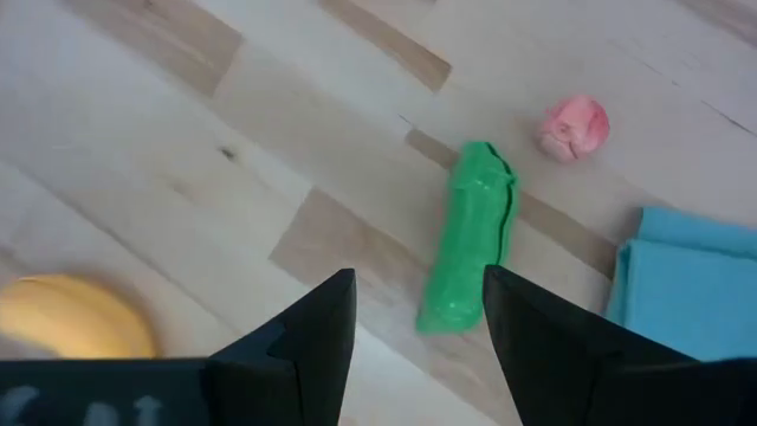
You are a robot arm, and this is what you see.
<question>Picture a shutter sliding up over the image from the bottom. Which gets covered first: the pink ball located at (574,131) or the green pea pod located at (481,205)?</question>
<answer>the green pea pod</answer>
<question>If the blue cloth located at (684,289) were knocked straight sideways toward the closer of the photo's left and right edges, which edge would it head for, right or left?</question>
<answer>right</answer>
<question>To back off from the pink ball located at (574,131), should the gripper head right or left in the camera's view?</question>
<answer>left</answer>
